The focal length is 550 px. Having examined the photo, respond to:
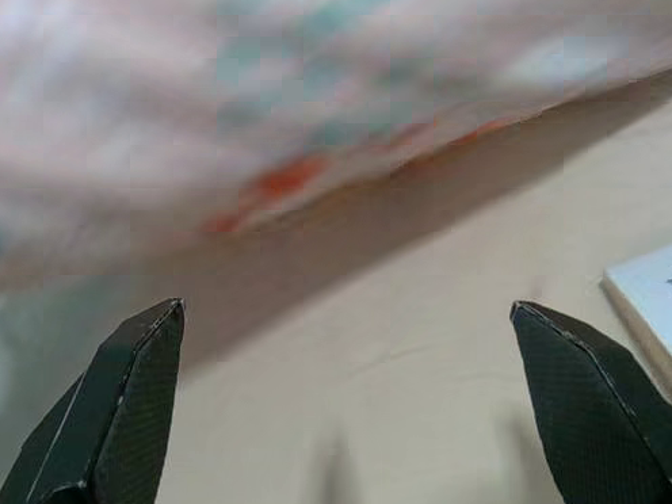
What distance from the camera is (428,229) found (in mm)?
260

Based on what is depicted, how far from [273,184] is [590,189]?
0.127 m

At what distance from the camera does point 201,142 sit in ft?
0.530

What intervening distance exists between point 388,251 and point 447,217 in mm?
33

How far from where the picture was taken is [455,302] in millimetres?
233

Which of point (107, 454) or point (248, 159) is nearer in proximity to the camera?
point (107, 454)

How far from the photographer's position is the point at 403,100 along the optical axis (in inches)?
6.85

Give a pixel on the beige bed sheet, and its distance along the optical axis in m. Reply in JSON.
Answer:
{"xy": [385, 336], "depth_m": 0.245}

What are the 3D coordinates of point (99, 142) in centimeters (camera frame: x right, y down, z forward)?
(-6.7, -3.1, 15.0)

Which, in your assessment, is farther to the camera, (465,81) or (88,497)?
(465,81)

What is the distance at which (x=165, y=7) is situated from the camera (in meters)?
0.130

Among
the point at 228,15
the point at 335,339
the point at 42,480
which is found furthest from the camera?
the point at 335,339

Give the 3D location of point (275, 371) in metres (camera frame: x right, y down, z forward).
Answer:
(-0.031, 0.060, 0.272)

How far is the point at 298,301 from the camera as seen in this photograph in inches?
11.35

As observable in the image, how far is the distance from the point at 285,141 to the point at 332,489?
0.464 feet

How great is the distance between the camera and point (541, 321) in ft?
0.340

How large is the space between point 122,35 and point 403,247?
16.5cm

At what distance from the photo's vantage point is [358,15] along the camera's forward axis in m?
0.142
